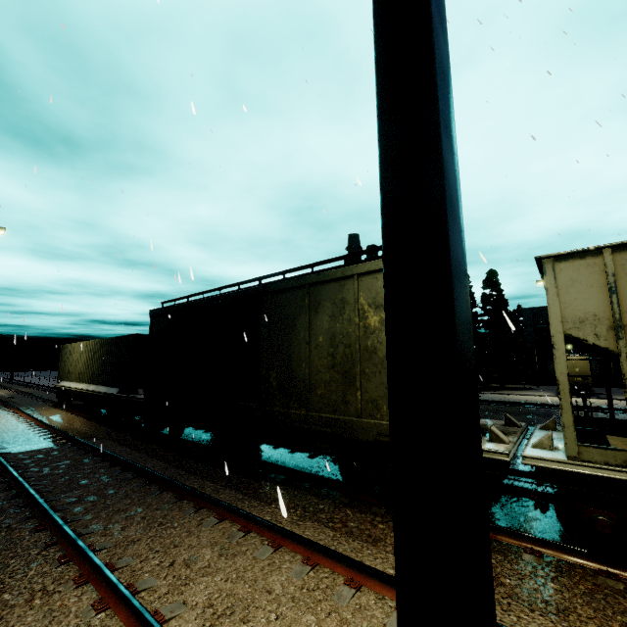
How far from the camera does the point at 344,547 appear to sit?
15.9 feet

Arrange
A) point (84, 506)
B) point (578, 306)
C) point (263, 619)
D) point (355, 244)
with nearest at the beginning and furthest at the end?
point (263, 619) → point (578, 306) → point (84, 506) → point (355, 244)

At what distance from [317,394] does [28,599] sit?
5.01m

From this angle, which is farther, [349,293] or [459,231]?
[349,293]

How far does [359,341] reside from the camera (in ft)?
21.0

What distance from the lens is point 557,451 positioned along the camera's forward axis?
4.69 metres

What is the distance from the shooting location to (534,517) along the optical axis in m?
5.69

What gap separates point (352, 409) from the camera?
635cm

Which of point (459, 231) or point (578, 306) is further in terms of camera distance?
point (578, 306)

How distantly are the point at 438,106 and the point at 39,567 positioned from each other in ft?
22.0

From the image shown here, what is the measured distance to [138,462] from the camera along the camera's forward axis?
8.94m

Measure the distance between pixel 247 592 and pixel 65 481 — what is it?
20.8 ft

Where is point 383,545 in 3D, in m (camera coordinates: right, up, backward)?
(1.11, -3.67, -4.97)

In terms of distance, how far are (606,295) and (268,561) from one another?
591 cm

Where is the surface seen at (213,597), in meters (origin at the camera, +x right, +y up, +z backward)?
(-1.21, -3.42, -3.78)

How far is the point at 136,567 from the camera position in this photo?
432 cm

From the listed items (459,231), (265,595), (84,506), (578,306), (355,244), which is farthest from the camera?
(355,244)

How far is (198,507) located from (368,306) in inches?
201

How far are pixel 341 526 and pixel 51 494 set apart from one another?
6287 mm

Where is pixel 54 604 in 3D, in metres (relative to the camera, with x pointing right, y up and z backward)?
(-3.01, -3.39, -3.65)

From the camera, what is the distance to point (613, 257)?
13.8 feet

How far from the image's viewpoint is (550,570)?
420 centimetres

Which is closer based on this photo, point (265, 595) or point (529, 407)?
point (265, 595)
